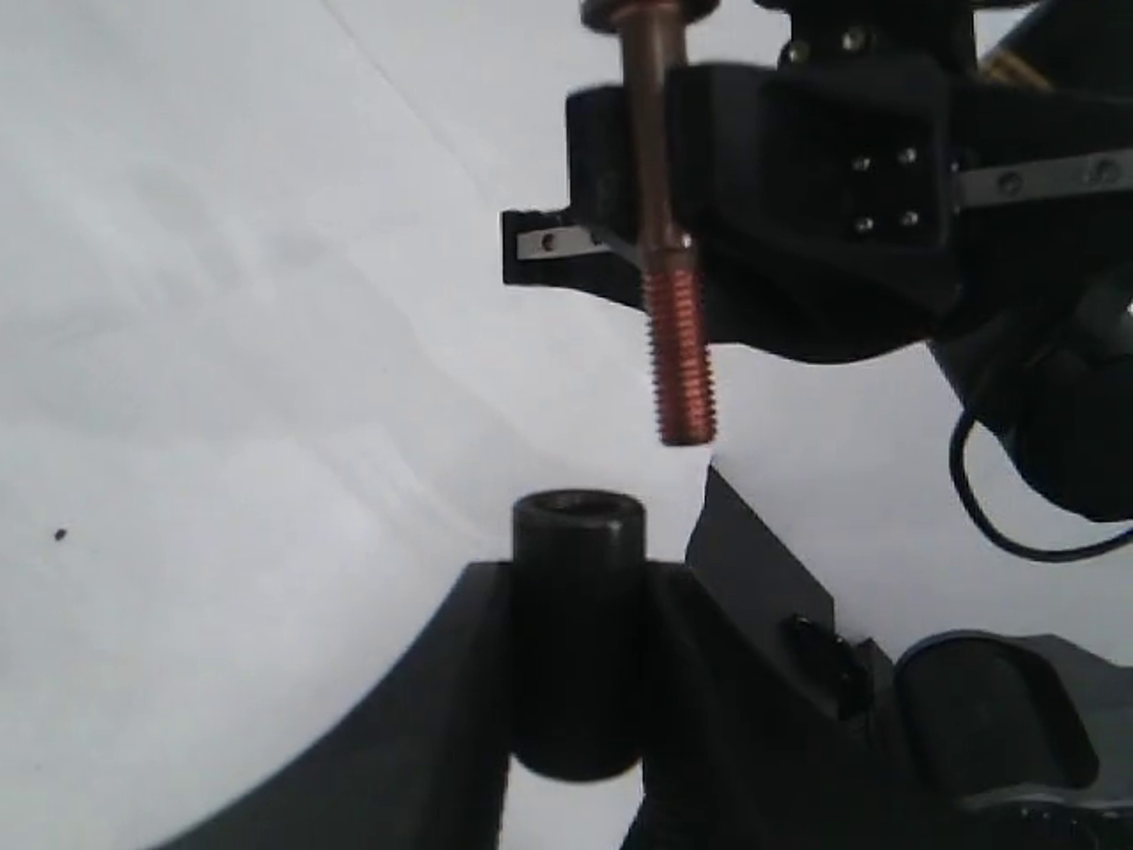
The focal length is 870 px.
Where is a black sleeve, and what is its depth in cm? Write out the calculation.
Position in the image: (576, 624)
Endpoints: (577, 489), (577, 781)
Size in pixels = 781 - 489 = 292 px
True size ≈ 3.5 cm
Distance = focal length · true size / size in pixels = 870 · 3.5 / 292 = 10.4 cm
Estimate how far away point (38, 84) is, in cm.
39.6
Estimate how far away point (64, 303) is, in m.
0.333
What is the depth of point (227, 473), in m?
0.339
